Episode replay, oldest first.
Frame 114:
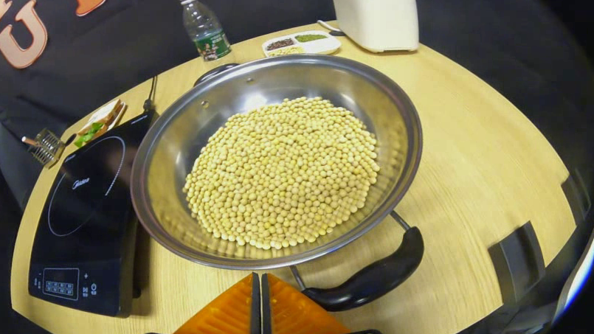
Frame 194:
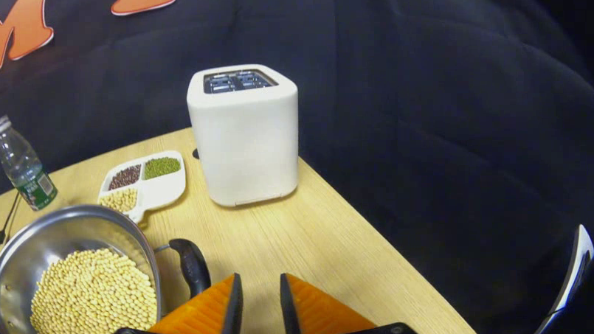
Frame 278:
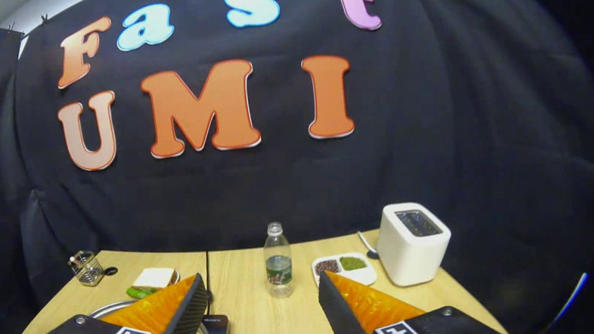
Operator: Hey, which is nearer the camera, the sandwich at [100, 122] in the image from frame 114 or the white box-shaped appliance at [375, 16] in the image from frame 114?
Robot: Should be the white box-shaped appliance.
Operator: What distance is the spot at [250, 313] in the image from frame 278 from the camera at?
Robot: Its depth is about 38.2 cm.
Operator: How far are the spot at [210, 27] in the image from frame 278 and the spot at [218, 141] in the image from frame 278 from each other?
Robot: About 39.1 cm, straight-line.
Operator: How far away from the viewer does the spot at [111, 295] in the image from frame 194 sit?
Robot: Its depth is about 14.4 cm.
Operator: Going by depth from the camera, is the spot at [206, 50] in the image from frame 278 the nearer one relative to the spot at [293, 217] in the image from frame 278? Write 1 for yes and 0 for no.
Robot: 1
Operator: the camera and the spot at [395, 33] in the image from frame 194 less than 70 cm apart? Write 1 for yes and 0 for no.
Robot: 1
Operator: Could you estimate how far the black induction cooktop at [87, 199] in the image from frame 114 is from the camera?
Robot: Depth: 19.6 cm.
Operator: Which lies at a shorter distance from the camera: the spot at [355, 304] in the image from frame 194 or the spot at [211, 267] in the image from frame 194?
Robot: The spot at [355, 304] in the image from frame 194 is nearer.
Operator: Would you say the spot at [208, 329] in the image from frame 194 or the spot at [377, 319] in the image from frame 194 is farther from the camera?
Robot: The farther one is the spot at [377, 319] in the image from frame 194.
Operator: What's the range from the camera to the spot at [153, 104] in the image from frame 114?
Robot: It's roughly 44.3 cm from the lens.
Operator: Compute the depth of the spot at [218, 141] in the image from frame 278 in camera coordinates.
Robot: Estimated at 63.1 cm.
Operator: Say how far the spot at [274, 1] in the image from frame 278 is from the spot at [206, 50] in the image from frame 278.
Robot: About 28.4 cm apart.
